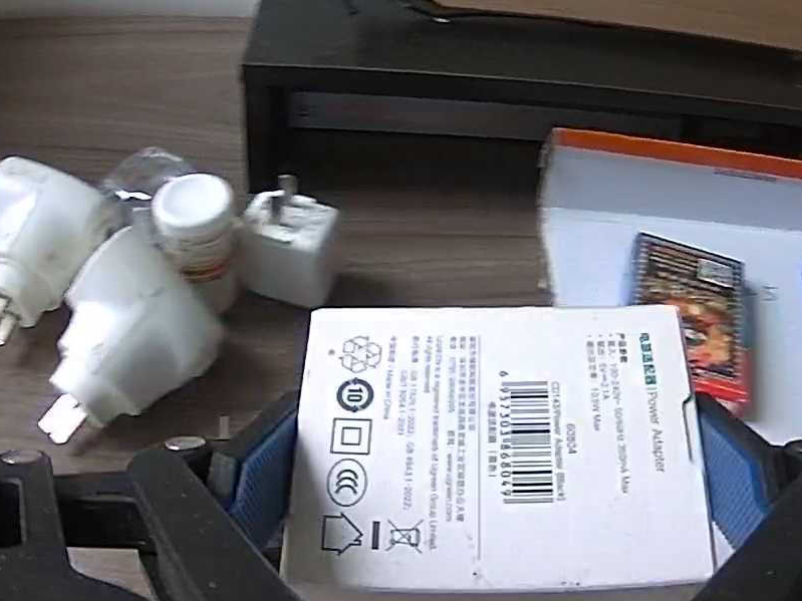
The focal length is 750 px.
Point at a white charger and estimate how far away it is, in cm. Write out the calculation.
Position in the image: (293, 244)
Edges: (239, 238), (336, 244)
Size in the image = √((336 - 239)² + (244 - 238)²) = 97 px
Actual size ≈ 4.1 cm
Distance = focal length × actual size / size in the image = 750 × 4.1 / 97 = 31.7 cm
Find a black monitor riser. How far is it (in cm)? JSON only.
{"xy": [604, 73], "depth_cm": 36.9}
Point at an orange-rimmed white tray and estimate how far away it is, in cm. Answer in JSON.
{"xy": [715, 164], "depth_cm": 38.7}
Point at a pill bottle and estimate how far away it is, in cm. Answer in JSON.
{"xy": [193, 234], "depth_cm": 27.2}
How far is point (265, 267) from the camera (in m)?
0.305
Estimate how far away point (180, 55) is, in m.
0.463
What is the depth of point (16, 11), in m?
0.480
